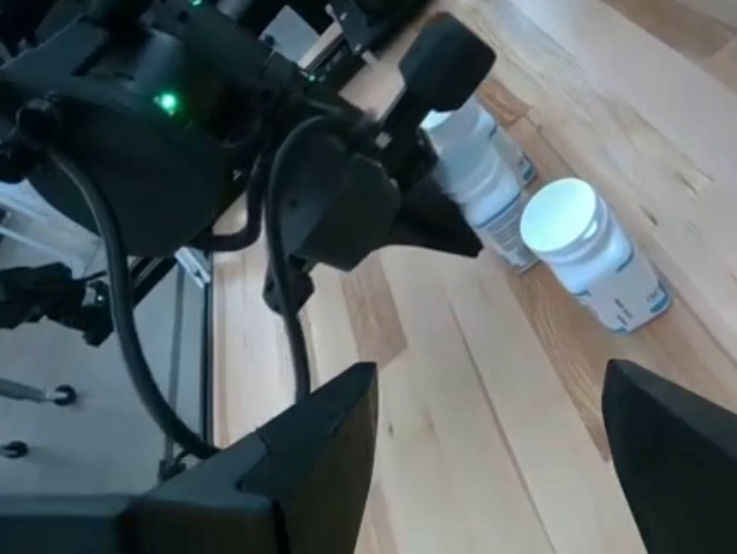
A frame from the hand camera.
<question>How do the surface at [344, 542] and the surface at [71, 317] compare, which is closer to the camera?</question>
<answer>surface at [344, 542]</answer>
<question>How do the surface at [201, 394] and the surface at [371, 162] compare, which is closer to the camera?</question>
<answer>surface at [371, 162]</answer>
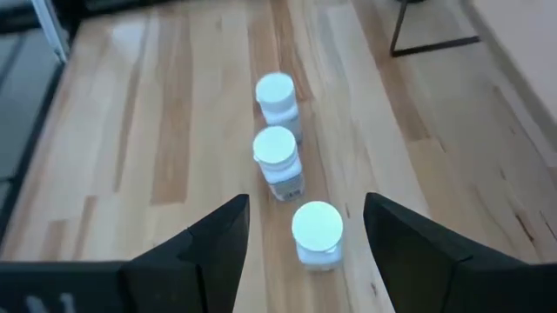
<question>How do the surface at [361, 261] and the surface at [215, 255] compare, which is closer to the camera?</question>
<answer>surface at [215, 255]</answer>
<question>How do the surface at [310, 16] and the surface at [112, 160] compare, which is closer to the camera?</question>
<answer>surface at [112, 160]</answer>
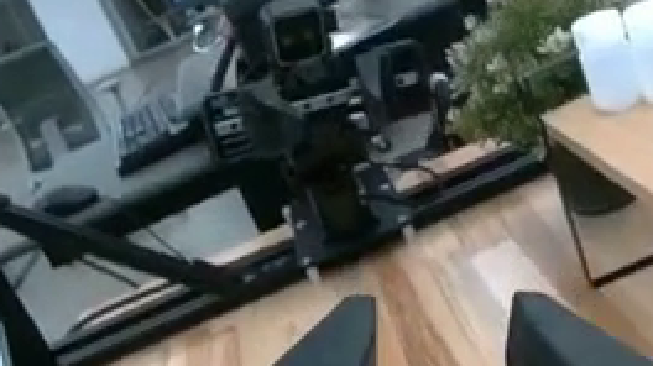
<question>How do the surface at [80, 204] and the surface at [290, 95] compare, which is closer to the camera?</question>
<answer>surface at [290, 95]</answer>
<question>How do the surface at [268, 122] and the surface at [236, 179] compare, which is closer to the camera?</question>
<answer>surface at [268, 122]</answer>
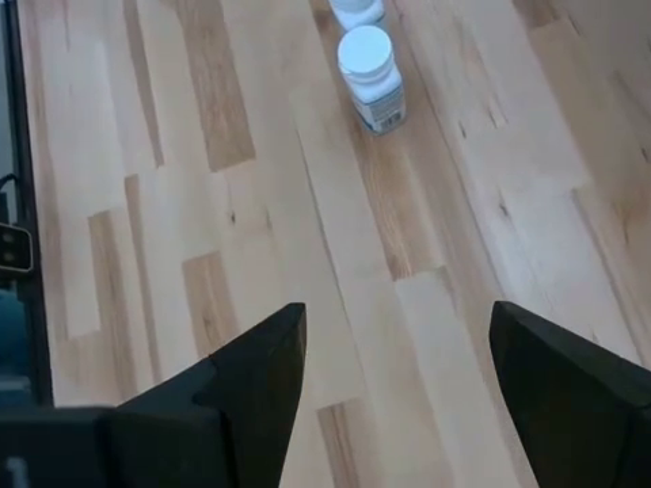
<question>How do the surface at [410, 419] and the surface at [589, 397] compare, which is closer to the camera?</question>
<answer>surface at [589, 397]</answer>
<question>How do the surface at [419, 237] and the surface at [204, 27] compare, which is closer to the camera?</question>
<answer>surface at [419, 237]</answer>
